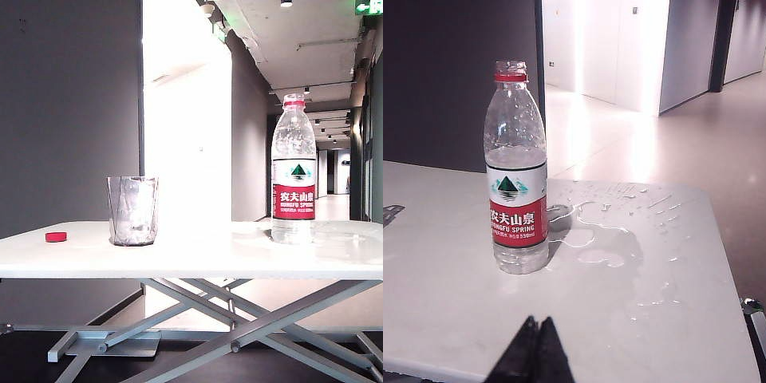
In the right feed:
The span of the bottle @ (517, 172) from edge to edge is 61mm.
The estimated depth of the bottle @ (517, 172) from the camera is 362mm.
The overall length of the bottle @ (517, 172) works out to 227mm.
